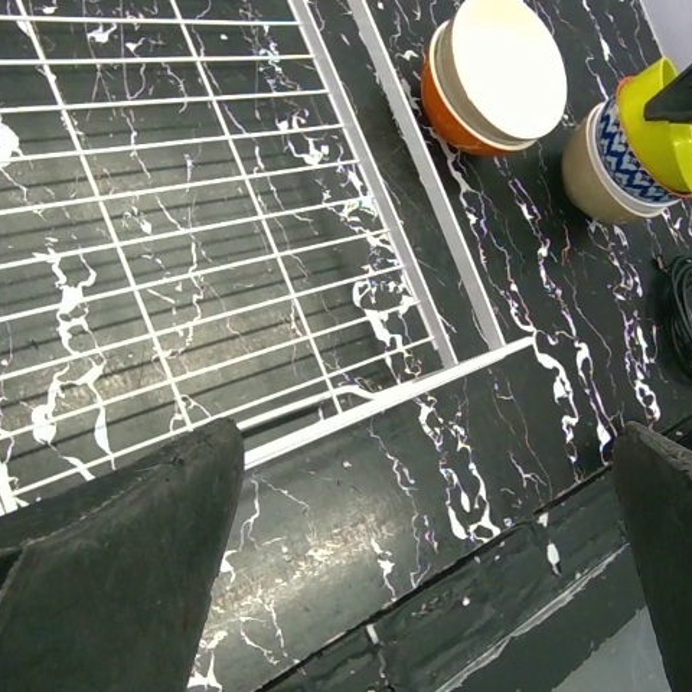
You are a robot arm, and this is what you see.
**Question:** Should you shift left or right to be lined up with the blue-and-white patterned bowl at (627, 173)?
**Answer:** right

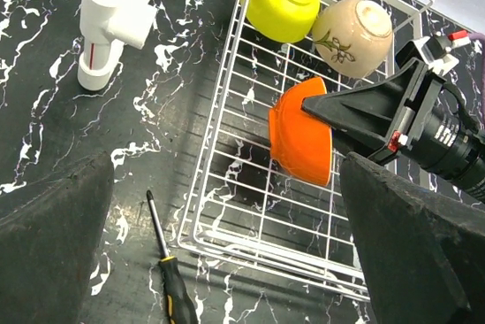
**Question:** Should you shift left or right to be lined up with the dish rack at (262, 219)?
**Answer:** right

